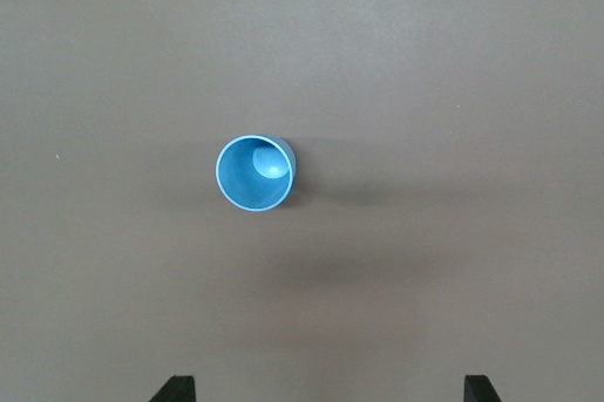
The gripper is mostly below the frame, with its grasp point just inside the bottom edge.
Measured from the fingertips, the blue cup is 430 mm away.
